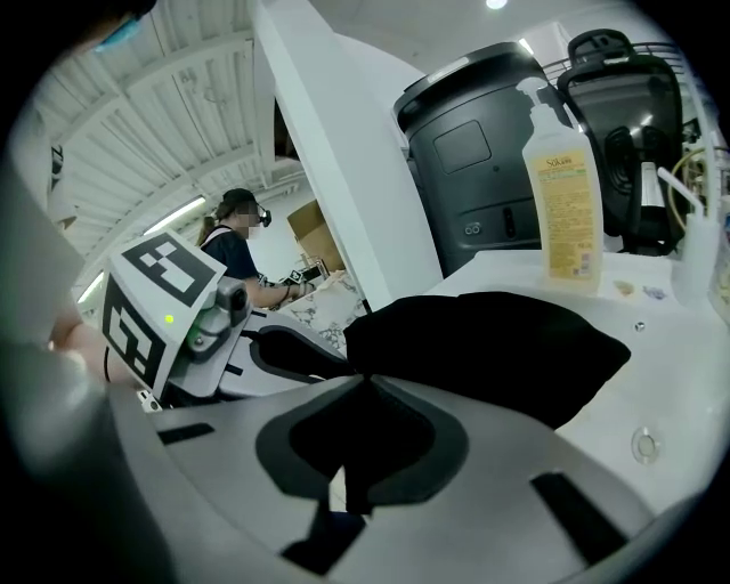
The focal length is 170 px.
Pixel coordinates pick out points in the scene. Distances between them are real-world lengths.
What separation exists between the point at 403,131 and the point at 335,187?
362 mm

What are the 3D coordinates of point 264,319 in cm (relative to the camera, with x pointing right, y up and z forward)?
(-9.6, -2.7, 14.4)

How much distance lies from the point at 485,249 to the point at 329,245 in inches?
53.83

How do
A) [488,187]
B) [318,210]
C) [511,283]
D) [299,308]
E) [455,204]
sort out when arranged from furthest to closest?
[318,210] > [299,308] > [455,204] > [488,187] > [511,283]

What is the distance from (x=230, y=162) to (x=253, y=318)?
3.119 m

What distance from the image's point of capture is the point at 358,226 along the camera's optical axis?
47.6 cm

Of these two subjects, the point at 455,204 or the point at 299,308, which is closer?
the point at 455,204

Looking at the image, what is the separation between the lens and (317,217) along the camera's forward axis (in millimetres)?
1475

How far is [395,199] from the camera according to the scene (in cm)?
48.4

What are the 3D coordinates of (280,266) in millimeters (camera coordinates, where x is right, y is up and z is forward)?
(-1870, 510, 3427)

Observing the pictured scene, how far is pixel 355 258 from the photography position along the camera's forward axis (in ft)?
1.993

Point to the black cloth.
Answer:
(491, 338)

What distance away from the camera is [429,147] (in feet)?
1.499

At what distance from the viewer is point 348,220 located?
50.9 cm

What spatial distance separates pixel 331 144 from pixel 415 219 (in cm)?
33.6

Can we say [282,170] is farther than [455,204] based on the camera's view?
Yes

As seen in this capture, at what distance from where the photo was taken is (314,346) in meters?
0.156

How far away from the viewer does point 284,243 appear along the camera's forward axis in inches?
133.99
